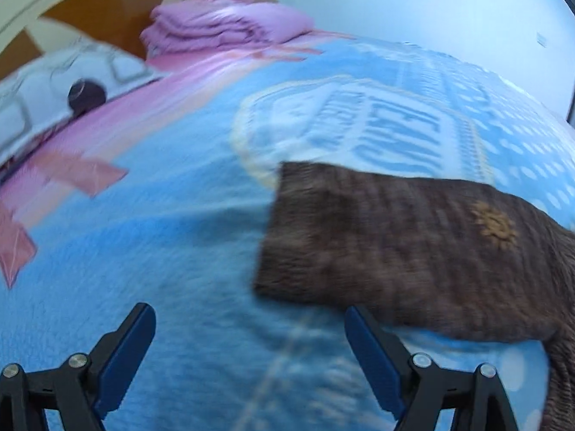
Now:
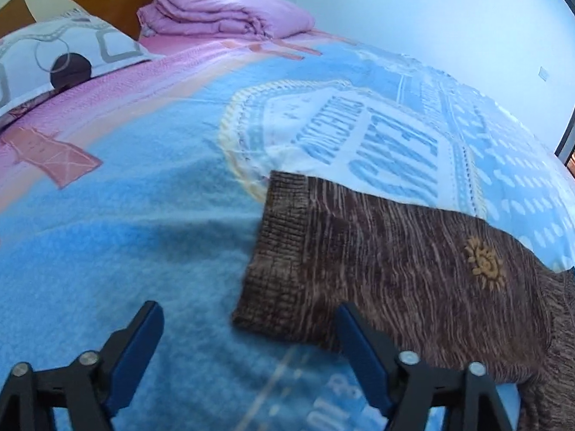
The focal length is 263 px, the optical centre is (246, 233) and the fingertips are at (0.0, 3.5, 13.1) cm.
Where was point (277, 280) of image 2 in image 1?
[291, 251]
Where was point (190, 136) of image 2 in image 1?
[205, 141]
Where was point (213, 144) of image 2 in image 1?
[226, 146]
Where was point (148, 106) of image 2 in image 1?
[164, 119]
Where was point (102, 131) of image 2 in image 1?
[124, 146]
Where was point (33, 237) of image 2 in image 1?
[69, 240]
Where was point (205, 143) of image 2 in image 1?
[219, 146]
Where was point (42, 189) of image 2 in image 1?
[74, 200]
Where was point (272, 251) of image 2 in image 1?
[285, 227]
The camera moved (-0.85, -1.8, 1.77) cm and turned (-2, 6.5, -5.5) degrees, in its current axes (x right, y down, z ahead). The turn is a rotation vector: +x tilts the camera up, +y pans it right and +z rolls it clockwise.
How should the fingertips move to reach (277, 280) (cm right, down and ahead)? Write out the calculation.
Same point in image 1: (291, 251)
Lens distortion: small
Corrected for the turn = (291, 251) rotated by (2, -6.5, 5.5) degrees = (259, 244)
Shift in y = 244 - 280 = -36 px
Pixels from centre = 244 - 233 = 11 px
Depth = (focal length · move down - pixels from centre · move ahead) / shift = (263 · (-1.8) - 11 · 1.77) / (-36) = (-473.4 - 19.47) / (-36) = -492.87 / (-36) = 13.7 cm
Right of the camera = (x - centre x) · depth / focal length = (277 - 246) · 13.7 / 263 = 1.6 cm
Down from the camera = (y - centre y) · depth / focal length = (280 - 233) · 13.7 / 263 = 2.4 cm
From the fingertips = (right, down, depth) - fingertips = (1.6, 2.4, 13.7) - (0.0, 3.5, 13.1) = (1.6, -1.1, 0.6) cm
Would closing now pinch that exact spot? maybe
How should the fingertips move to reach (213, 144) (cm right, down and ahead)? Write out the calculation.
Same point in image 1: (226, 146)
Lens distortion: small
Corrected for the turn = (226, 146) rotated by (2, -6.5, 5.5) degrees = (204, 131)
Shift in y = 131 - 144 = -13 px
Pixels from centre = 131 - 233 = -102 px
Depth = (focal length · move down - pixels from centre · move ahead) / shift = (263 · (-1.8) - (-102) · 1.77) / (-13) = (-473.4 - (-180.54)) / (-13) = -292.86 / (-13) = 22.5 cm
Right of the camera ≈ -3.0 cm
Down from the camera ≈ -8.0 cm
From the fingertips = (right, down, depth) - fingertips = (-3.0, -8.0, 22.5) - (0.0, 3.5, 13.1) = (-3.0, -11.5, 9.4) cm
Would closing now pinch that exact spot? no
